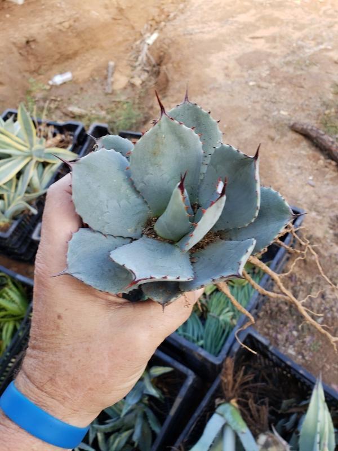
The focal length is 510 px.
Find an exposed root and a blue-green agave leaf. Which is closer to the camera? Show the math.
Exposed root: at (240, 309), depth ≈ 51.4 cm
Blue-green agave leaf: at (166, 162), depth ≈ 42.3 cm
Compare the depths: 42.3 < 51.4
Closer to the camera: blue-green agave leaf
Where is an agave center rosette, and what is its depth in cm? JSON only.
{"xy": [170, 208], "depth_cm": 39.4}
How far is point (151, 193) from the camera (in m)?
0.43
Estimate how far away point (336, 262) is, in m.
0.75
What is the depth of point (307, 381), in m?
0.58
